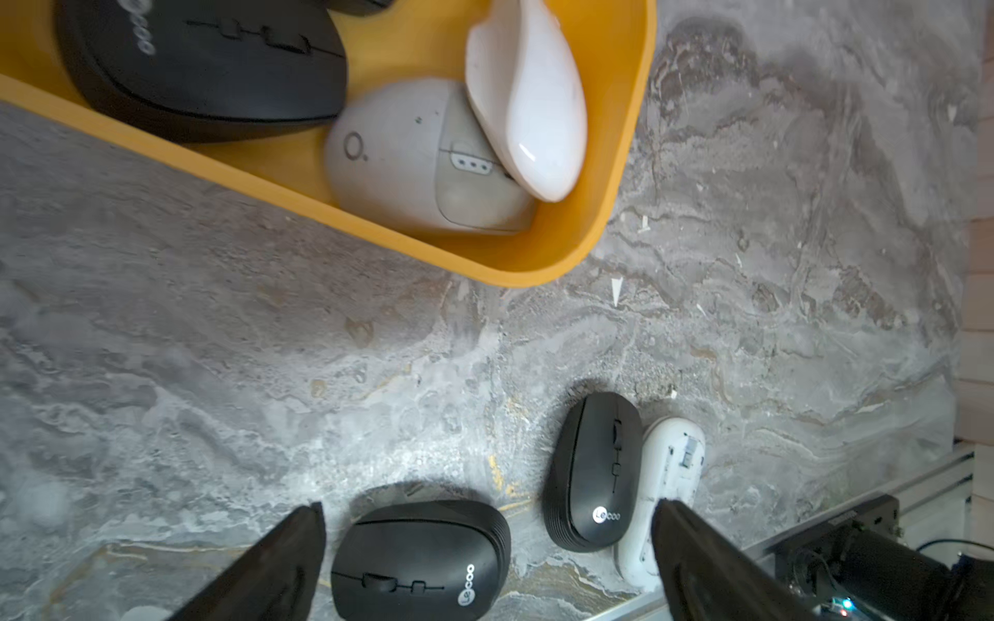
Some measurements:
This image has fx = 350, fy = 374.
Which side of the white mouse located at (419, 175), right or left from the camera's view, is farther from the black mouse located at (591, 484) for a hand to reach in?
Left
If the black mouse located at (591, 484) is towed to the left on screen, is it being pulled toward the white mouse located at (419, 175)?
Yes
Reading the picture upward from its lower edge, which comes last, the black mouse located at (591, 484) or the white mouse located at (419, 175)?
The white mouse
Calling sorted(objects, key=lambda o: o.y) on pixel coordinates with y pointing down, which is first, the black mouse located at (591, 484) or the white mouse located at (419, 175)?
The white mouse
